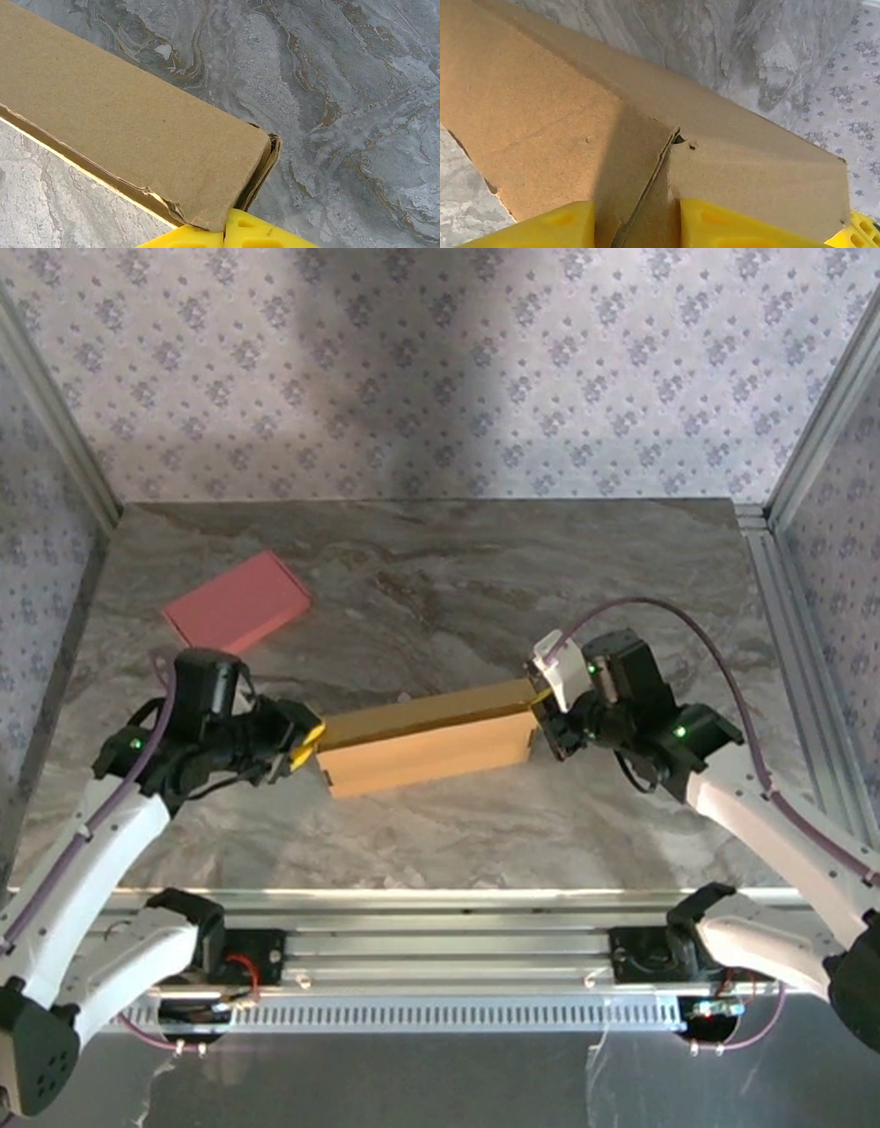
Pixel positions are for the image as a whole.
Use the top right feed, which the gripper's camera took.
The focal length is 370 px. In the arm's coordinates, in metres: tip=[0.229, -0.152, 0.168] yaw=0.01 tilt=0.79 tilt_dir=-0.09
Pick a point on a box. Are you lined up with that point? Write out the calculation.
Box: at (537, 109)
Where the gripper would land if lowered vertically: (630, 217)
Gap right in the picture ~ 0.004 m
Gap up in the picture ~ 0.009 m
Picture right, in the arm's axes = (cos(yaw), sin(yaw)) = (cos(0.01), sin(0.01)) = (1.000, 0.010)
Picture up, in the arm's axes = (-sin(yaw), cos(yaw)) = (-0.010, 1.000)
Move = gap right * picture right + gap up * picture up = 0.004 * (1.000, 0.010) + 0.009 * (-0.010, 1.000) = (0.004, 0.009) m
Target = tip + move = (0.229, -0.152) + (0.004, 0.009) = (0.233, -0.143) m
Distance to move = sqrt(0.004**2 + 0.009**2) = 0.010 m
Lined up (within 0.02 m)? 0.010 < 0.02, so yes
